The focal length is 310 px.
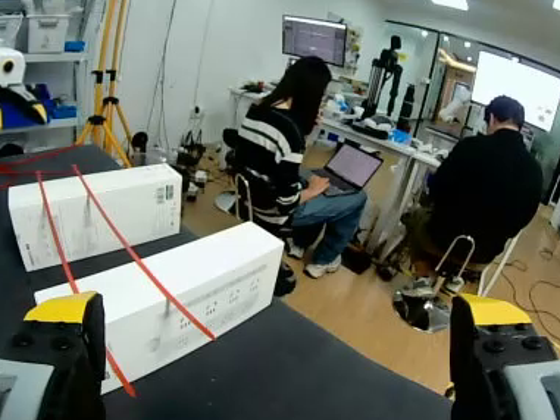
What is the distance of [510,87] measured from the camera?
141.0 centimetres

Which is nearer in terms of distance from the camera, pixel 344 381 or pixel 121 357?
pixel 121 357

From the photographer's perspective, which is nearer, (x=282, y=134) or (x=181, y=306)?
(x=181, y=306)

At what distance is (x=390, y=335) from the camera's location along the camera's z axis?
139.0 cm

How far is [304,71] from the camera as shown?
3.729 feet

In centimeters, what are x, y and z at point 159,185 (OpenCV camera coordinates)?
(-18.5, -3.4, 45.1)

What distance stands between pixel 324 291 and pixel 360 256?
0.451m

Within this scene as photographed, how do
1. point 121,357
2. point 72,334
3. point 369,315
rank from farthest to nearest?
point 369,315, point 121,357, point 72,334

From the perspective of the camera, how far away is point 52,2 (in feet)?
3.349

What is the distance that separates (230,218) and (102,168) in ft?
4.808

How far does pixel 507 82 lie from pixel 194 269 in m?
2.032

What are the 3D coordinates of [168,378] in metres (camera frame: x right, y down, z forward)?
(-0.118, 0.187, 0.286)

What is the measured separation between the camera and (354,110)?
2.030 metres

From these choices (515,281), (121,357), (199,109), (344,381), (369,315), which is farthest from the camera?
(199,109)

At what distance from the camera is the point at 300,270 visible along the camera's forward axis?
174.7 centimetres

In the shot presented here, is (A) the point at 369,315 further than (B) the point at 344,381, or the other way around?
(A) the point at 369,315

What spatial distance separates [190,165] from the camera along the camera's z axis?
2.506 meters

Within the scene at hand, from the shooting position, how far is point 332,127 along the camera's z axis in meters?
1.877

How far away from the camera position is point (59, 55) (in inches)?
49.70

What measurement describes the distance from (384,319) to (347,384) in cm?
130.7

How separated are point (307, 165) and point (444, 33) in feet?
12.415

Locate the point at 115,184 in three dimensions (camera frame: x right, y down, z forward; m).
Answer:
(-0.239, -0.031, 0.405)

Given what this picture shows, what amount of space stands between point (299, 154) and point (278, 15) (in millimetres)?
2818
